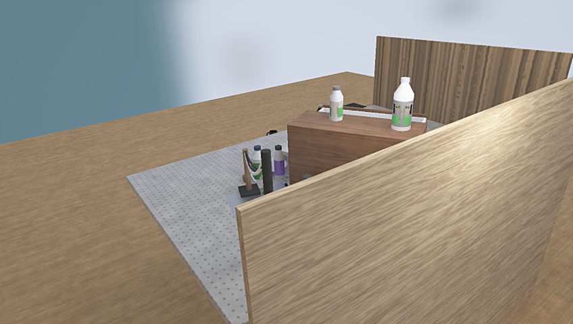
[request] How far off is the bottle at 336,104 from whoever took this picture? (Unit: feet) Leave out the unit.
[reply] 4.7
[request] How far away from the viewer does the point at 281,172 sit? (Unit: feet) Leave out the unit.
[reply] 5.3
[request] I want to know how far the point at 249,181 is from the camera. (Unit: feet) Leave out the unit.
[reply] 4.9
